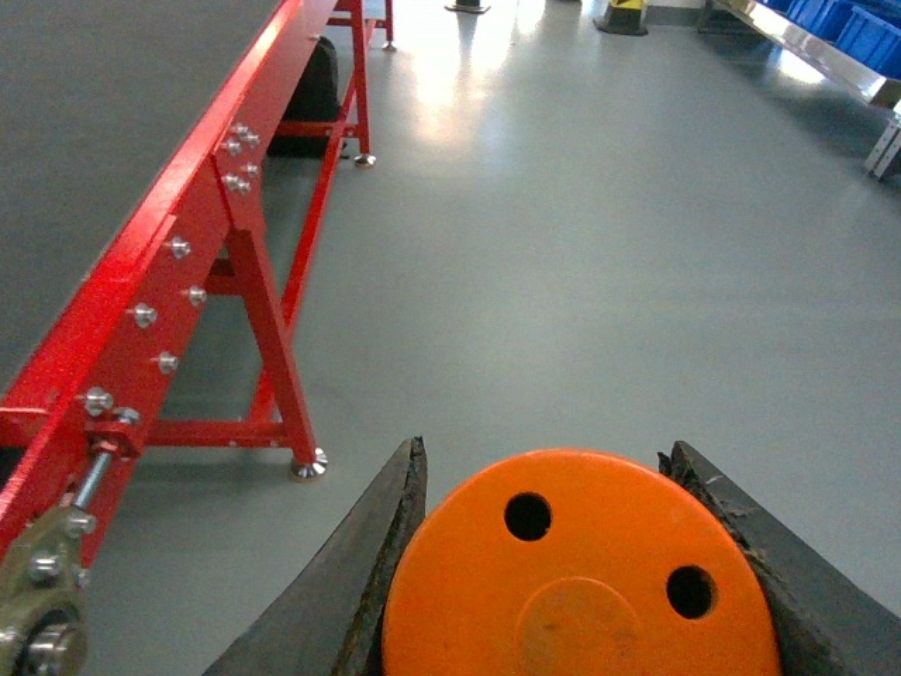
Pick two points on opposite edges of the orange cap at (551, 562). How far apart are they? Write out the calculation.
True size ~ 4.2 cm
Opposite edges: (400, 562), (748, 562)
Apparent size = 748 - 400 = 348 px
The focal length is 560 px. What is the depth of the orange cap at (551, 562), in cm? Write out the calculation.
Depth = focal length * true size / apparent size = 560 * 4.2 / 348 = 6.8 cm
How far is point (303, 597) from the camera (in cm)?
6.5
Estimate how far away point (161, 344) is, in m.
0.471
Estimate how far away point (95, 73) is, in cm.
70.1
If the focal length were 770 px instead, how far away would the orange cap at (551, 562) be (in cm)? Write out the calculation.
Depth = focal length * true size / apparent size = 770 * 4.2 / 348 = 9.3 cm
